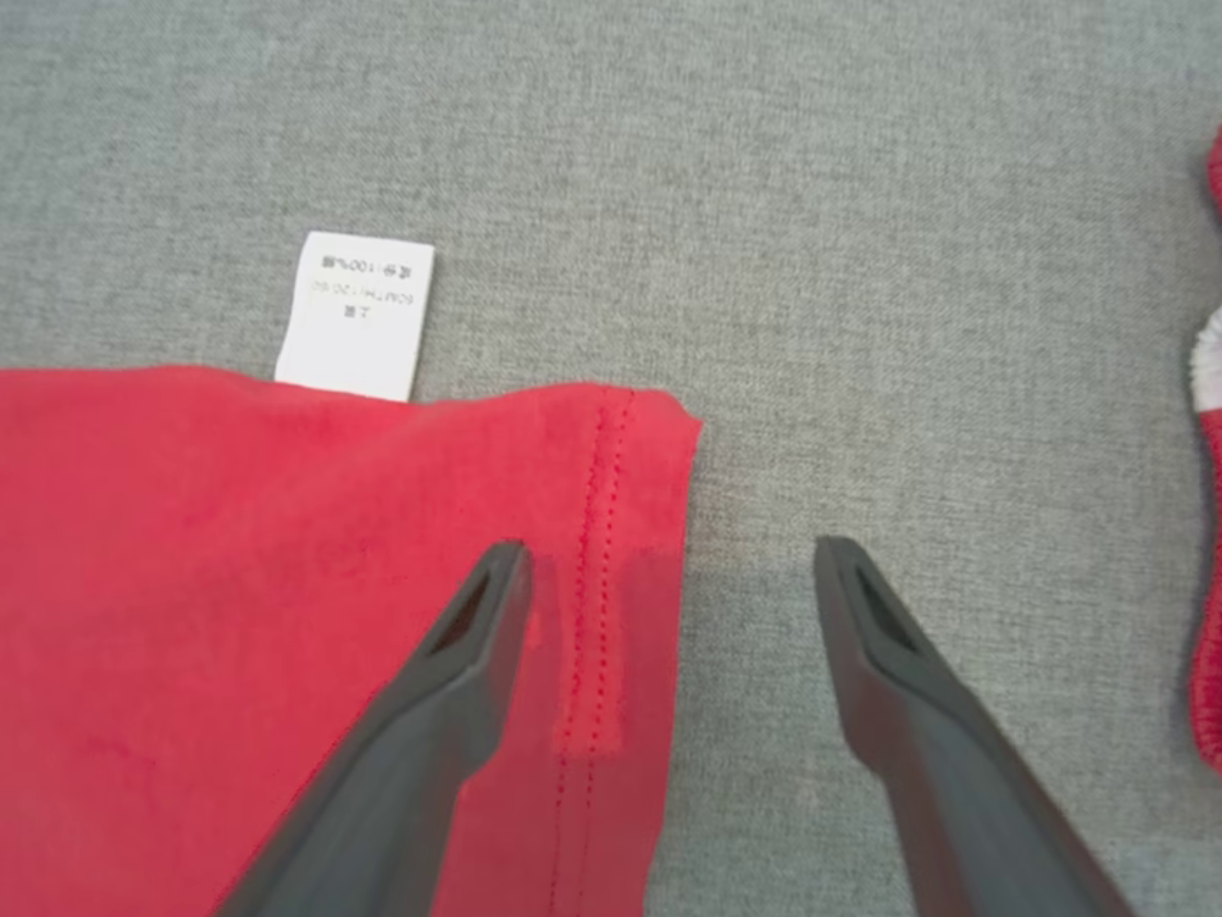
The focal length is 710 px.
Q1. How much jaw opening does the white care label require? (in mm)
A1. around 26 mm

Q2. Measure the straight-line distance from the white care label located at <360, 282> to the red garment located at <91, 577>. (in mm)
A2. around 73 mm

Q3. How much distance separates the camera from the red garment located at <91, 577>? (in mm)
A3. around 126 mm

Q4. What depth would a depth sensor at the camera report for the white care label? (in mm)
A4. around 137 mm

